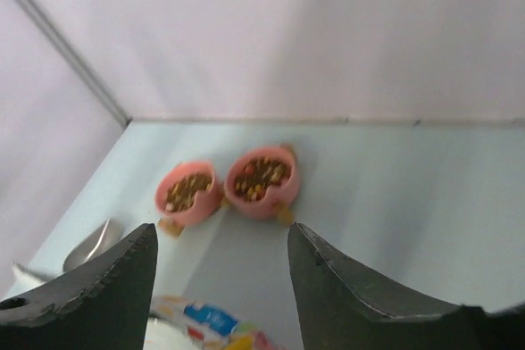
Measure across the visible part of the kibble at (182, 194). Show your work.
Physical size ≈ 10.0 cm
Edges: (166, 210), (205, 174)
Size in pixels = √((205 − 166)² + (210 − 174)²) = 53 px
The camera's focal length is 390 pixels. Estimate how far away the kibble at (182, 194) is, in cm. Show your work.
Distance from the camera = focal length × physical size ÷ size in pixels = 390 × 10.0 ÷ 53 = 73.6 cm
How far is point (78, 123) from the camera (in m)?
1.008
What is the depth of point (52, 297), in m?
0.077
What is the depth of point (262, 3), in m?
0.613
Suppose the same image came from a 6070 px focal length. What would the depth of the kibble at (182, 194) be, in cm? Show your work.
Distance from the camera = focal length × physical size ÷ size in pixels = 6070 × 10.0 ÷ 53 = 1145.3 cm
